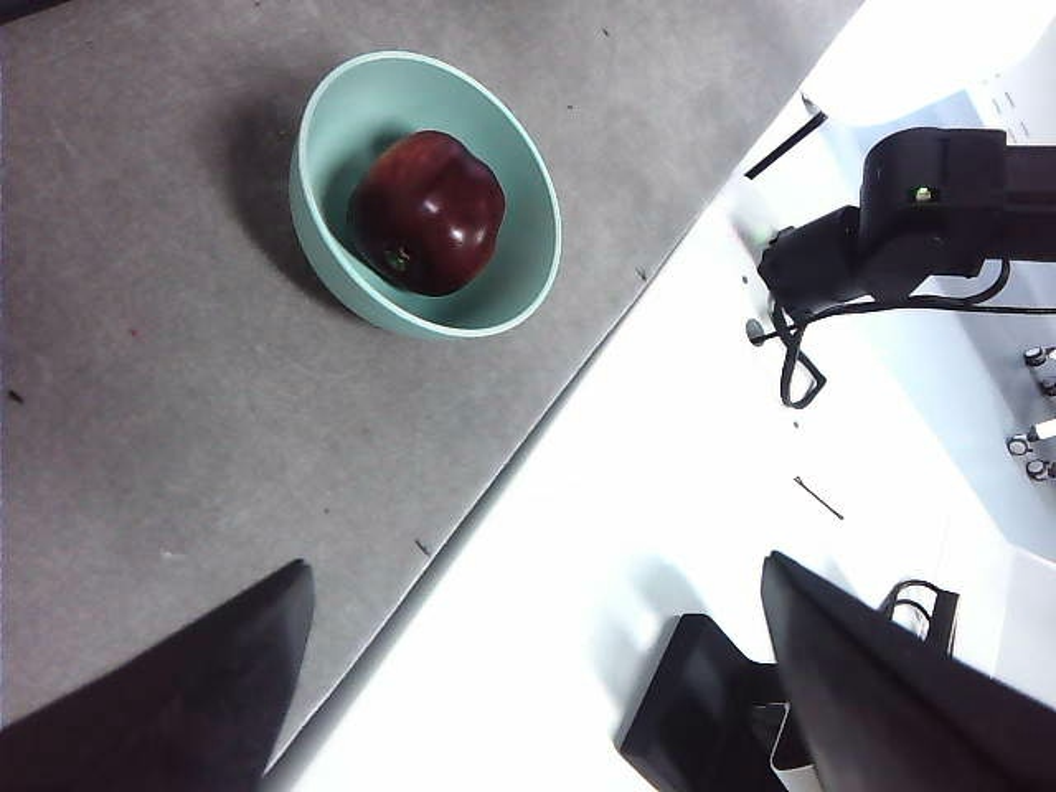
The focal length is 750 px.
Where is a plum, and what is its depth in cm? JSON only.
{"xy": [431, 213], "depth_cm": 30.6}
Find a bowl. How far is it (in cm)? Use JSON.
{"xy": [532, 231], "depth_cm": 34.8}
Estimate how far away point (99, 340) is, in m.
0.266
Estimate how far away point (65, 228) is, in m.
0.266
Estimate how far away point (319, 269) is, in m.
0.290
